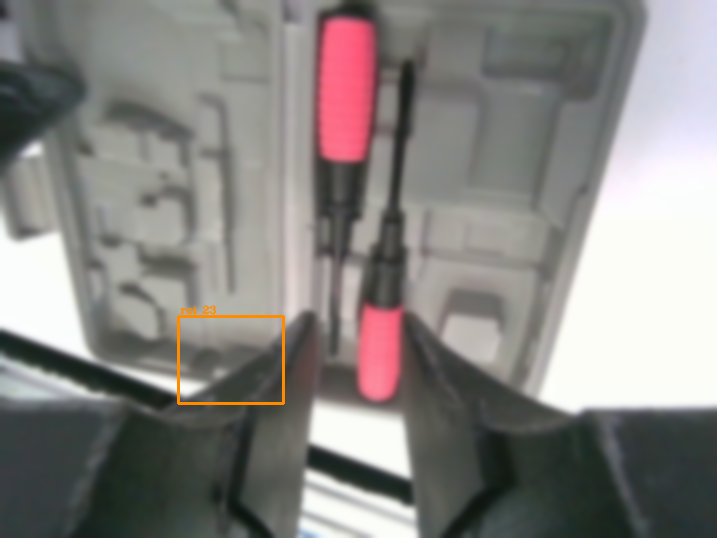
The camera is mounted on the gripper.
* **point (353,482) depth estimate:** 11.3 inches
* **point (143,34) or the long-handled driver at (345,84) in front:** the long-handled driver at (345,84)
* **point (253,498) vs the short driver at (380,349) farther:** the short driver at (380,349)
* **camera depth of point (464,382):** 3.4 inches
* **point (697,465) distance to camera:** 1.3 inches
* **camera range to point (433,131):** 7.1 inches
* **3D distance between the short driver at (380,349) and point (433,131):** 4.2 inches
